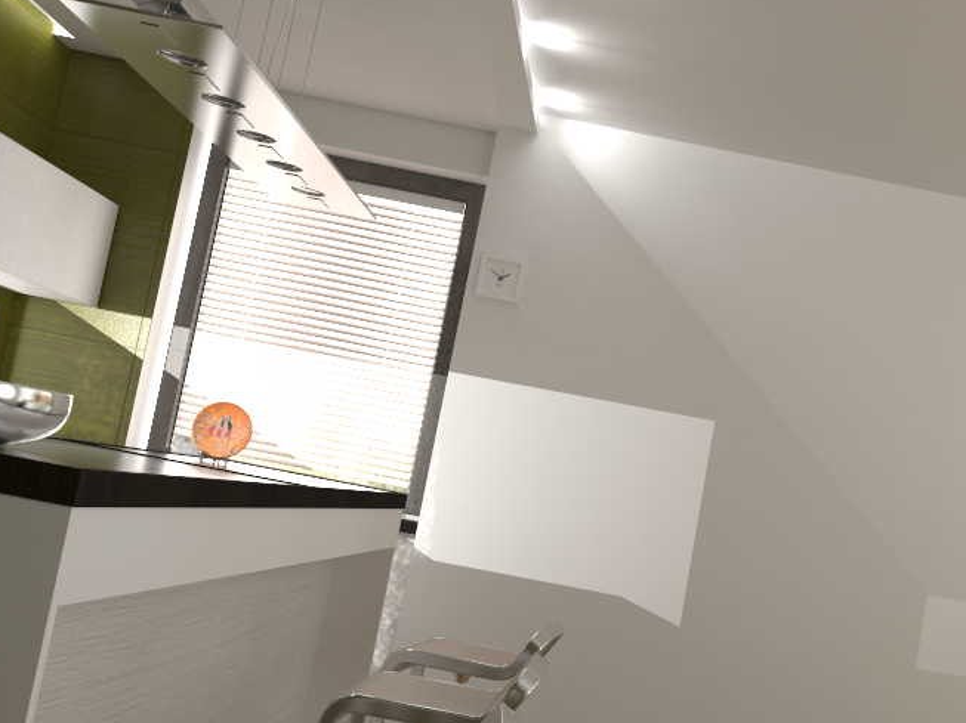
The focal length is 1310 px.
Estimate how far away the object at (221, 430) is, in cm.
408.1
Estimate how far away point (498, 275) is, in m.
5.302
